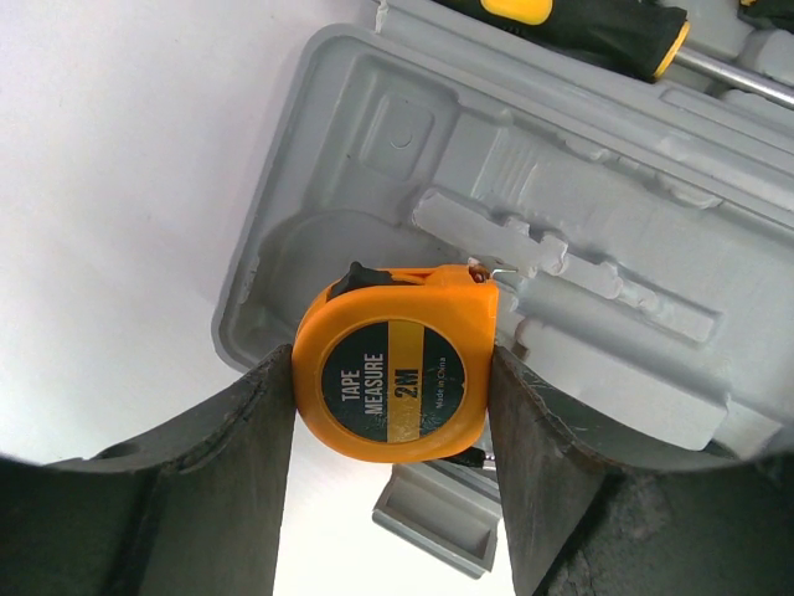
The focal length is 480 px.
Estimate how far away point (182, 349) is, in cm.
20.8
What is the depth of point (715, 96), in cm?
13.1
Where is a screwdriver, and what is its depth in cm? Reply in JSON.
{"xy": [638, 36], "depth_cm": 12.7}
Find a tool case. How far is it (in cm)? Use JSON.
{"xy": [663, 180], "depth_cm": 13.6}
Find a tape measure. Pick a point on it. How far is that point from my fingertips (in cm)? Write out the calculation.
Where the fingertips would meet: at (393, 359), depth ≈ 14.9 cm
Tape measure: at (392, 353), depth ≈ 13.3 cm
Ahead = object depth - fingertip depth = 13.3 - 14.9 = -1.6 cm
Right of the fingertips ≈ 0.0 cm
Down from the fingertips ≈ -0.4 cm
Distance = sqrt(ahead^2 + right^2 + down^2) = sqrt((-1.6)^2 + 0.0^2 + (-0.4)^2) = 1.6 cm
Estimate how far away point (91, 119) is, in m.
0.194
